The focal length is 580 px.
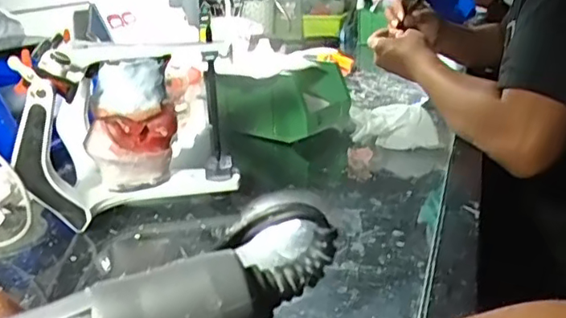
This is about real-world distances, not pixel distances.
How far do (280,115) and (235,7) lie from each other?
35.15 inches

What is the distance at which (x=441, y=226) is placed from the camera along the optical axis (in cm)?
48.7

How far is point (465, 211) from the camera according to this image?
0.511 m

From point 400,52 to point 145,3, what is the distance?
72.3 cm

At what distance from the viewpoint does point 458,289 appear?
0.401m

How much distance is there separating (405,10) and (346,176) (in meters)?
0.539

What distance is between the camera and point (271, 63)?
3.742 feet

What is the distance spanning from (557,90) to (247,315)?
70.9 cm

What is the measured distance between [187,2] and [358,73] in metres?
0.449

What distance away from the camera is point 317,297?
389 mm

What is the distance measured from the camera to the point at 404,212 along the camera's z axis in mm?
517

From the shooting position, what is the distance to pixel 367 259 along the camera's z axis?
0.439 m

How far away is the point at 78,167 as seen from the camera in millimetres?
577

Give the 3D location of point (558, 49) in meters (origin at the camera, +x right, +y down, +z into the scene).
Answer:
(0.301, -0.120, 0.629)

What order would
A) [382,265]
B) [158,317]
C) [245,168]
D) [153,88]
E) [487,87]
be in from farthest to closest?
[245,168] > [487,87] > [153,88] > [382,265] > [158,317]

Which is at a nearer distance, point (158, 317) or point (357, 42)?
point (158, 317)

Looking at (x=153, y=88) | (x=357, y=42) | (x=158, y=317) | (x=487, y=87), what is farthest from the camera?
(x=357, y=42)

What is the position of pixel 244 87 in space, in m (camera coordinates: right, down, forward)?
(-0.050, -0.092, 0.748)

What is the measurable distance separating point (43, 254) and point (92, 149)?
0.316 ft

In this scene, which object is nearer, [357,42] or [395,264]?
[395,264]

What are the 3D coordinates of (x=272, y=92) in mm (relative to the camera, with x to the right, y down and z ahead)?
(-14, -83, 725)

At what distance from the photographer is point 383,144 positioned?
0.696m

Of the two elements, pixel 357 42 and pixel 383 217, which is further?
pixel 357 42
